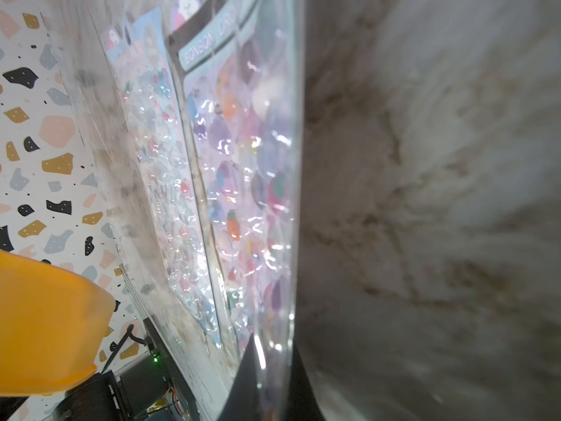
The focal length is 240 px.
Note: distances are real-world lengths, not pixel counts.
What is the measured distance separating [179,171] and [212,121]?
50 millimetres

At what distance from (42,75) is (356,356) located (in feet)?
2.187

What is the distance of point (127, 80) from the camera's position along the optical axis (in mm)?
151

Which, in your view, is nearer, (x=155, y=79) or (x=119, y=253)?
(x=155, y=79)

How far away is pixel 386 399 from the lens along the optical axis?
0.072 m

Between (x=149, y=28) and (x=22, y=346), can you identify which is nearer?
(x=149, y=28)

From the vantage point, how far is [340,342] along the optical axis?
3.12 inches

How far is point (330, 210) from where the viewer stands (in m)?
0.066

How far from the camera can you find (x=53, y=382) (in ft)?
0.441

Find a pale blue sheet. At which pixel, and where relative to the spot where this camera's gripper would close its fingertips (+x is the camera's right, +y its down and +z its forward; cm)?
(159, 146), offset (-7.1, -8.7, 4.6)

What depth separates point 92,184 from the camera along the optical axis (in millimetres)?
526

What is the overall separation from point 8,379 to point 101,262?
0.543m

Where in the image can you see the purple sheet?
[250, 182]

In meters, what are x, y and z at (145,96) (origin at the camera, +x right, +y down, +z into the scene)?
(-0.078, -0.061, 0.134)

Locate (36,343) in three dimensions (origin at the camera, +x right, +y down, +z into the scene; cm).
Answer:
(-14.3, 7.3, 13.3)

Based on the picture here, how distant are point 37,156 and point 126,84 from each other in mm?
488

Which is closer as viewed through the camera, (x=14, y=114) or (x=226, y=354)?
(x=226, y=354)

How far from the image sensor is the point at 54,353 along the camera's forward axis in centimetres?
13.7

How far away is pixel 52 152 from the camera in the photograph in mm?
469
